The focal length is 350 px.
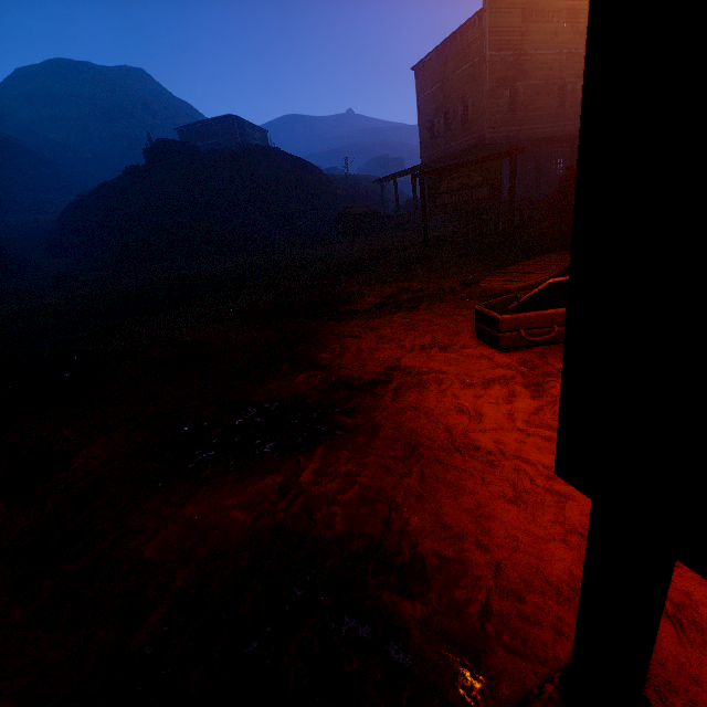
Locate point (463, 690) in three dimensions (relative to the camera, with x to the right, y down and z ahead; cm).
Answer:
(34, 105, 110)

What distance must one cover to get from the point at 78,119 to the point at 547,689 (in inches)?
3558

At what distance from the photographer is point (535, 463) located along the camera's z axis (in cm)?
193

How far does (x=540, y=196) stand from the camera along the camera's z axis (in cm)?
2086

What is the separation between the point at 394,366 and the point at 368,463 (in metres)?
1.43

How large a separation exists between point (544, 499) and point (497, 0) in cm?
2889

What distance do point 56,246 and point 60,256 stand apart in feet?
6.67

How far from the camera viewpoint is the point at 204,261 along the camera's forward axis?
20.4 meters

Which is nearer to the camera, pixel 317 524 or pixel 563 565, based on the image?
pixel 563 565

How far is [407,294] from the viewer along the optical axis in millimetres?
5750

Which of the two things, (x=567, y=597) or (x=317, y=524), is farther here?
(x=317, y=524)

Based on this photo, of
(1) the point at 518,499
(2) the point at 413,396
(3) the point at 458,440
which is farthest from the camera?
(2) the point at 413,396

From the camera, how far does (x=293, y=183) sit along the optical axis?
1200 inches

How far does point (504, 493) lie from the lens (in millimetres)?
1779

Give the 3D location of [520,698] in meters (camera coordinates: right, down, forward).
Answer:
(0.46, 0.94, 0.97)

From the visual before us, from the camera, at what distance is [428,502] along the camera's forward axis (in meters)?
1.81

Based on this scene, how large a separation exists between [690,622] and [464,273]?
6.15 metres

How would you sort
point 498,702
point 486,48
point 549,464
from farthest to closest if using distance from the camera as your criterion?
point 486,48, point 549,464, point 498,702

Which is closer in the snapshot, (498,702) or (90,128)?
(498,702)

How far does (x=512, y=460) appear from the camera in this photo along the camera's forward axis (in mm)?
1982

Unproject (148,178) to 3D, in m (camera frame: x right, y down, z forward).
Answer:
(-16.70, -14.27, 28.81)

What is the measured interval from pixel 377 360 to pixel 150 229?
2404cm

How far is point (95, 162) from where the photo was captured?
6059 centimetres
